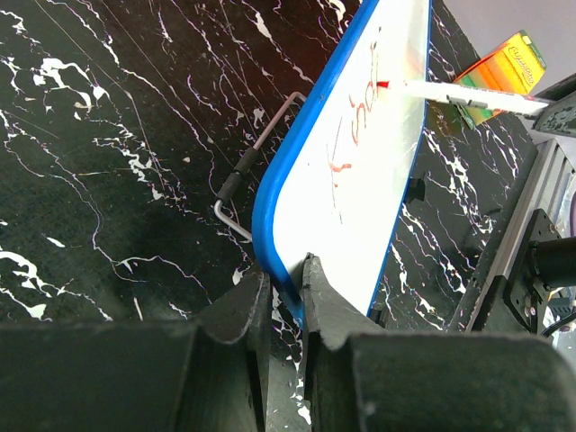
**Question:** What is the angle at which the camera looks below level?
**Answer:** About 55 degrees.

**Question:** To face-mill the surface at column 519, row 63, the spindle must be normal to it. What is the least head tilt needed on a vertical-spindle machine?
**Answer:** About 7 degrees.

